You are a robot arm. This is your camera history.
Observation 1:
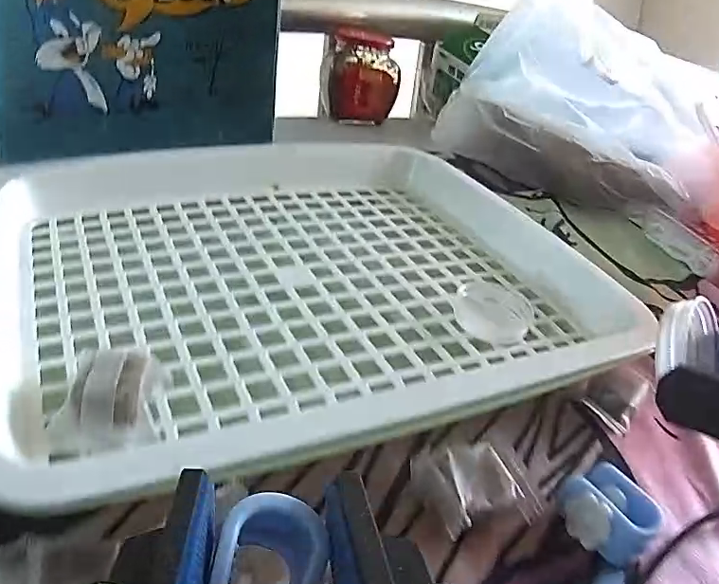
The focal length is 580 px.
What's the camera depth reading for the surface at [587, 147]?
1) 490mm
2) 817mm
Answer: 1) 490mm
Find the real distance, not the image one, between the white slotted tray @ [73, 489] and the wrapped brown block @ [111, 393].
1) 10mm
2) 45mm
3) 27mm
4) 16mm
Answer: 2) 45mm
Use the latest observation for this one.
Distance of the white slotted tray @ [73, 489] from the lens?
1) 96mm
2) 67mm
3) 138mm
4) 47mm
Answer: 3) 138mm
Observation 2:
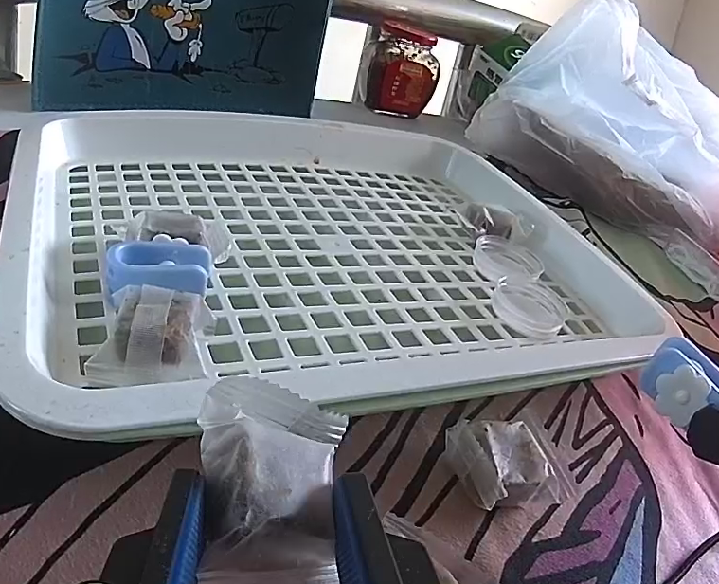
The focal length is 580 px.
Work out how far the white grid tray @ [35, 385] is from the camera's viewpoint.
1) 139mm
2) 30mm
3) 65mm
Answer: 1) 139mm
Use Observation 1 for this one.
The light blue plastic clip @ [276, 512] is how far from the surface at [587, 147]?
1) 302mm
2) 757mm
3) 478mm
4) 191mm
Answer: 3) 478mm
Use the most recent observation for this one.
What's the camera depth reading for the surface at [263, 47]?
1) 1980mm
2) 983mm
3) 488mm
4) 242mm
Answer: 3) 488mm
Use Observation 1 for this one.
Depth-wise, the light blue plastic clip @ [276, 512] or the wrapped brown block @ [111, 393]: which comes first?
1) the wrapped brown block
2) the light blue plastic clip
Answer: 2) the light blue plastic clip
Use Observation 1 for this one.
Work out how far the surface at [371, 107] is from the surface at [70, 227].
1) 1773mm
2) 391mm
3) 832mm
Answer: 2) 391mm
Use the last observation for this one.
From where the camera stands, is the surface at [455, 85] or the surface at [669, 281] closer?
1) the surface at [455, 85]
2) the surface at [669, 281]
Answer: 2) the surface at [669, 281]
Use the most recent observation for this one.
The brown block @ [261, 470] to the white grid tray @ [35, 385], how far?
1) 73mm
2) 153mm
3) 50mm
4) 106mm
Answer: 1) 73mm
